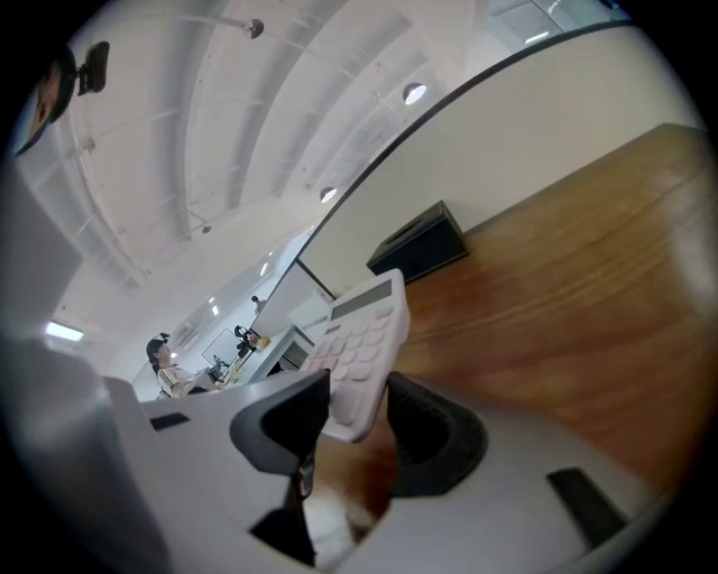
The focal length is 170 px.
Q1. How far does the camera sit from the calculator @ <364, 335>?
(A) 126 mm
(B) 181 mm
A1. A

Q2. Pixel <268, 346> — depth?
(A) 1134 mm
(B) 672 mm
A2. A

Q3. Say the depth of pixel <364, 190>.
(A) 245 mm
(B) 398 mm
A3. B

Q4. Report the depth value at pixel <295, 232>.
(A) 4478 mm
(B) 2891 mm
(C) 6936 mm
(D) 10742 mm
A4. A

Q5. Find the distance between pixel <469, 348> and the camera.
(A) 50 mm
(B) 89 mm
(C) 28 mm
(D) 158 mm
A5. D

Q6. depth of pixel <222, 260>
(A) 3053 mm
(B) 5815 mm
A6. A

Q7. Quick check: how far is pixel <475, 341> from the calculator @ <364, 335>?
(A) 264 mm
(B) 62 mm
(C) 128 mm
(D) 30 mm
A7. C

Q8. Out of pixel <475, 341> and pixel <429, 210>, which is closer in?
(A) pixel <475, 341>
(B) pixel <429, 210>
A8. A

